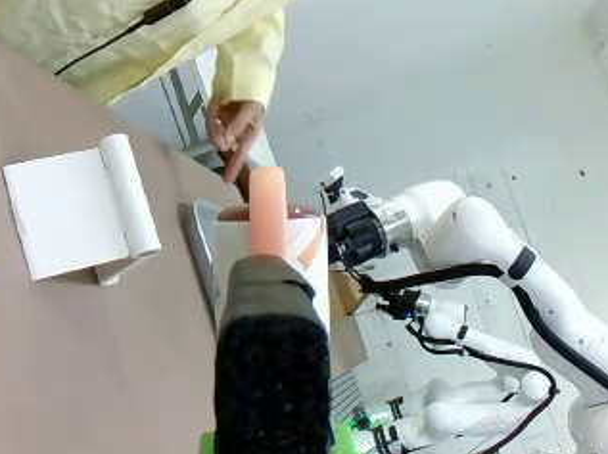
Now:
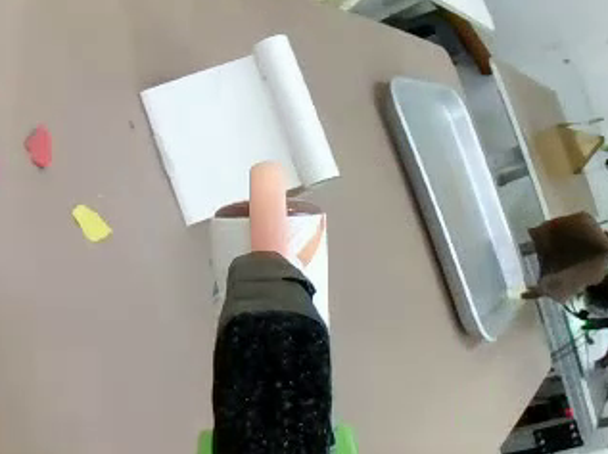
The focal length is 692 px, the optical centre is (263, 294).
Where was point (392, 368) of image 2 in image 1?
[191, 440]
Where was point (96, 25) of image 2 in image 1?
out of view
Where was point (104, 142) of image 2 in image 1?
out of view
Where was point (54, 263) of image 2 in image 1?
out of view
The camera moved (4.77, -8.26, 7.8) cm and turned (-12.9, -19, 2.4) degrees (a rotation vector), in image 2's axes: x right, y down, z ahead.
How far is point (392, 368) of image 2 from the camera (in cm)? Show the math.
Match in image 1: (191, 440)
Lens distortion: small
Without the rotation = (191, 440) rotated by (12.9, 19, -2.4) degrees = (426, 280)
Disparity in y = 280 - 368 = -88 px
Pixels from centre = 280 - 294 = -14 px
Depth = (focal length * move down - pixels from centre * move ahead) / disparity = (692 * (-8.26) - (-14) * 7.8) / (-88) = (-5715.92 - (-109.2)) / (-88) = -5606.72 / (-88) = 63.7 cm
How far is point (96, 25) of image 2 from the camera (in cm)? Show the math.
Match in image 1: out of view, so can't triangulate
Depth by eye ~ 46.0 cm
